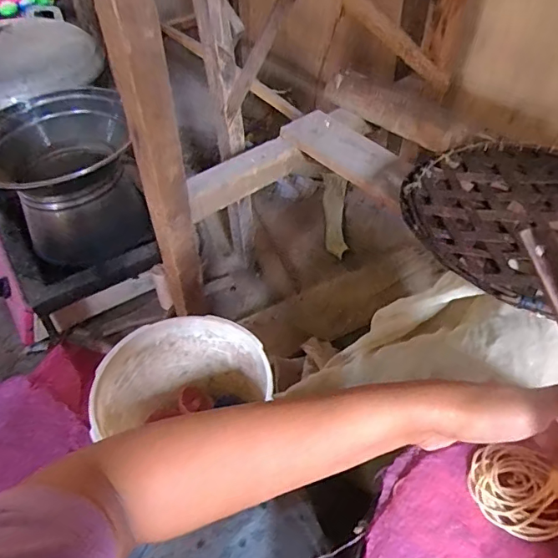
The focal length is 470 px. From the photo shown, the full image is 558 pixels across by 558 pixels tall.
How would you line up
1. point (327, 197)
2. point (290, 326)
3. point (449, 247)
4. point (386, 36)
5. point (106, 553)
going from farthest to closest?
1. point (327, 197)
2. point (290, 326)
3. point (386, 36)
4. point (449, 247)
5. point (106, 553)

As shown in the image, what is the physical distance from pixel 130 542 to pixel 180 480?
58mm

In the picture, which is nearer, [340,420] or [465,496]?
[340,420]

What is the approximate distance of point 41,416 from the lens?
2.635 feet

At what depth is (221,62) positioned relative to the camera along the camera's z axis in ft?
2.509

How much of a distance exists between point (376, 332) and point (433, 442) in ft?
1.073

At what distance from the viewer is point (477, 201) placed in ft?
1.923

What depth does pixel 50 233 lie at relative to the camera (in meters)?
0.923

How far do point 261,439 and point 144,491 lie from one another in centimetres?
7.9

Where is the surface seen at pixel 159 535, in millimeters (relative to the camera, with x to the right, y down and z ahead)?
(-78, 168, 299)

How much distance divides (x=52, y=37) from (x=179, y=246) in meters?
0.661

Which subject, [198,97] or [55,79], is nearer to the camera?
[55,79]

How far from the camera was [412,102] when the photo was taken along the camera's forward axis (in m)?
0.799

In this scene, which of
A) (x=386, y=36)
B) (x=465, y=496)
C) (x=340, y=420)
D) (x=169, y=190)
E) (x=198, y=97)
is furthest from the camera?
(x=198, y=97)

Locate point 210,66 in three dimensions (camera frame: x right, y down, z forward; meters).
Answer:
(-0.114, -0.348, 0.784)

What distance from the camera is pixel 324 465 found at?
1.016 ft

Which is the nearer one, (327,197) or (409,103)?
(409,103)

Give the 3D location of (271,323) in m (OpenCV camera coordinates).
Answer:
(-0.016, 0.090, 0.942)

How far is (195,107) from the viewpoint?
1.720 m

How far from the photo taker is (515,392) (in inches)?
12.00

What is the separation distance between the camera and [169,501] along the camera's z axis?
288 mm

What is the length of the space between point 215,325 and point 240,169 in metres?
0.249

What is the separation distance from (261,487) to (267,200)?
3.584ft
